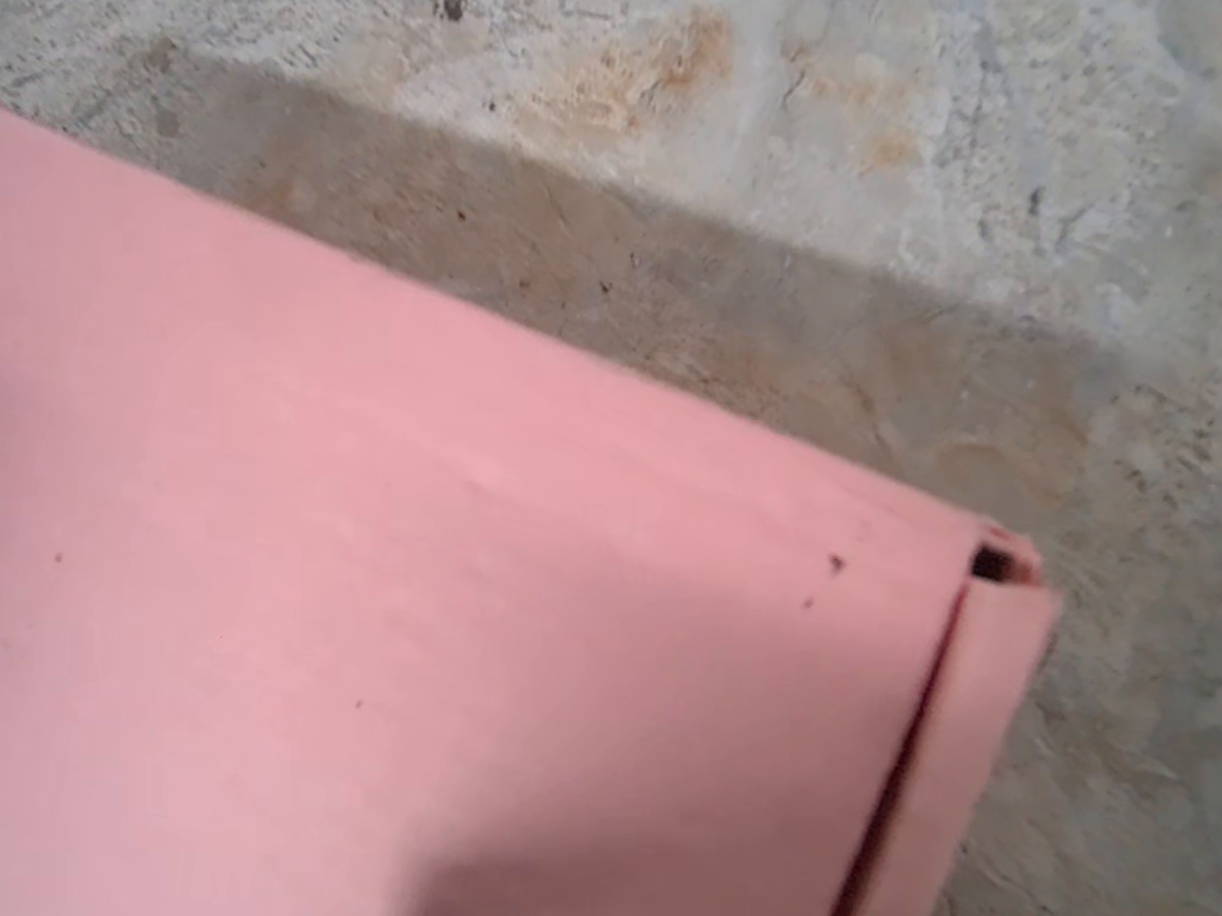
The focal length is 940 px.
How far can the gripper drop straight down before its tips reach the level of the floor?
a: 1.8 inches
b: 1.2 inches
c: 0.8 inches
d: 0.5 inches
a: 1.8 inches
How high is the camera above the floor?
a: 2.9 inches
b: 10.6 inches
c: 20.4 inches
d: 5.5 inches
d: 5.5 inches
